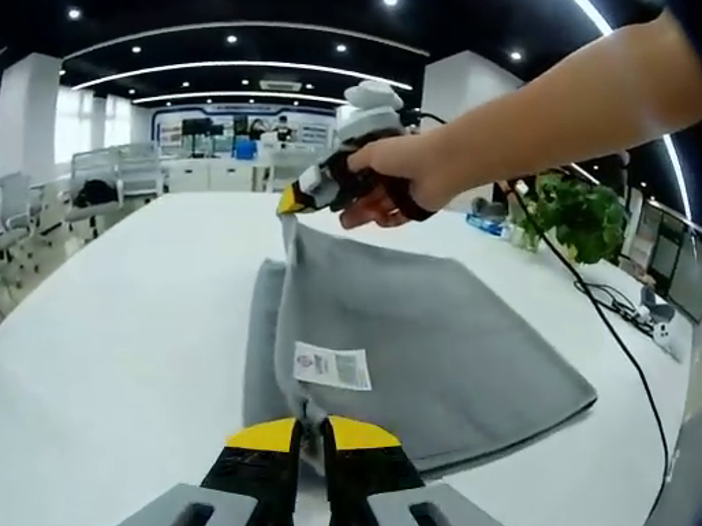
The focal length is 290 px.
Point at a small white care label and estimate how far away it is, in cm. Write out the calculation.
Position in the image: (323, 365)
Edge pixels: (294, 361), (367, 371)
Size in pixels = √((367 - 294)² + (371 - 361)²) = 74 px
True size ≈ 6.1 cm
Depth = focal length · true size / size in pixels = 290 · 6.1 / 74 = 23.9 cm
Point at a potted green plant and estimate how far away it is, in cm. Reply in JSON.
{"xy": [559, 206], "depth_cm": 59.9}
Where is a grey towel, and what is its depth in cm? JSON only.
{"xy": [465, 381], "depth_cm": 23.6}
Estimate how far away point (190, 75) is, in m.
4.21
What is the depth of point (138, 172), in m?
2.11
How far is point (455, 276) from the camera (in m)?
0.45
